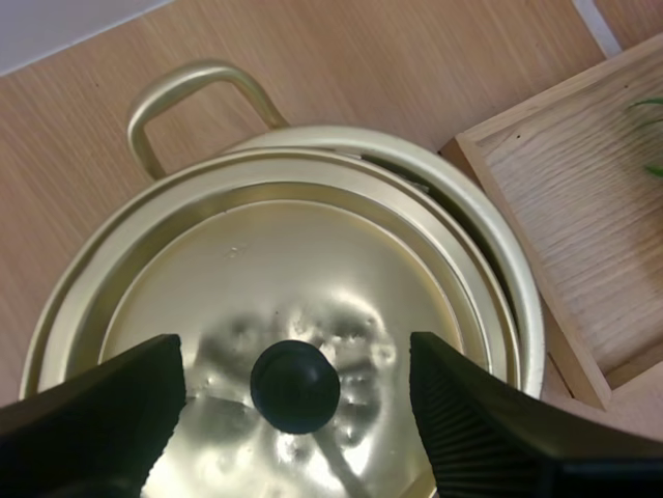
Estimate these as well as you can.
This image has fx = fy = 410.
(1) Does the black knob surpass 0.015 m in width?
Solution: yes
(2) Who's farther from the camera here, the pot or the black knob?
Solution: pot
